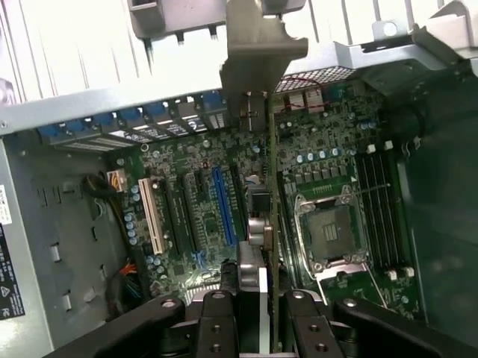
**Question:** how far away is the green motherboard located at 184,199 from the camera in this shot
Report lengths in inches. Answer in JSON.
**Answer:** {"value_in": 13.3}

